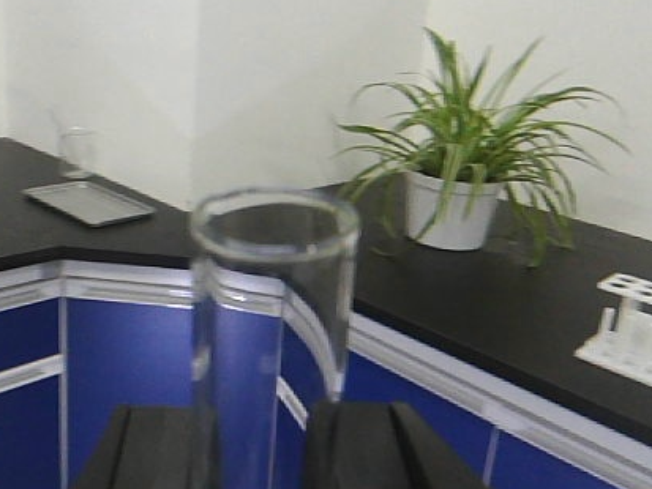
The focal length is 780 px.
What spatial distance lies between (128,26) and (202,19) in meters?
0.20

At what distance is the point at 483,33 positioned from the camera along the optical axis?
176.4cm

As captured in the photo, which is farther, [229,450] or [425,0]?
[425,0]

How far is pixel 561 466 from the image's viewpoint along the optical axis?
1014mm

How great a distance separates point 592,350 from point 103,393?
79.2 cm

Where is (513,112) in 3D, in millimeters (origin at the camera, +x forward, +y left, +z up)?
(1430, -331, 234)

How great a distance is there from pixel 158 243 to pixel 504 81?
889mm

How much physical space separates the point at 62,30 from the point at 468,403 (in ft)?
3.73

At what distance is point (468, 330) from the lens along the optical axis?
1.09 metres

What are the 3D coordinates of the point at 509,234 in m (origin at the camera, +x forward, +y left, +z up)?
(1.543, -0.350, 0.019)

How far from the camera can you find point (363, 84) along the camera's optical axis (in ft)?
5.71

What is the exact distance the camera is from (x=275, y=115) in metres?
1.55

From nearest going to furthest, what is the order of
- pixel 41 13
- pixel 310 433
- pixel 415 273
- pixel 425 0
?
pixel 310 433, pixel 415 273, pixel 41 13, pixel 425 0

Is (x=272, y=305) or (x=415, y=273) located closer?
(x=272, y=305)

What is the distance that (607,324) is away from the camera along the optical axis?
1087mm

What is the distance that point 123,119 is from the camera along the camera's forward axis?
1.53 m

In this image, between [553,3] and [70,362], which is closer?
[70,362]

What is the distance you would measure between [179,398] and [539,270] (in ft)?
2.11

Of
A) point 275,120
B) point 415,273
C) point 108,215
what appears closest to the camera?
point 415,273

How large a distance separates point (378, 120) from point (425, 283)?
2.198 ft

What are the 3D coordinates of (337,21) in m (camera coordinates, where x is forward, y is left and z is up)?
(1.614, -0.022, 0.457)

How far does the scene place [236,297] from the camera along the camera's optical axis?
102mm

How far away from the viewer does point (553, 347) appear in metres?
1.07
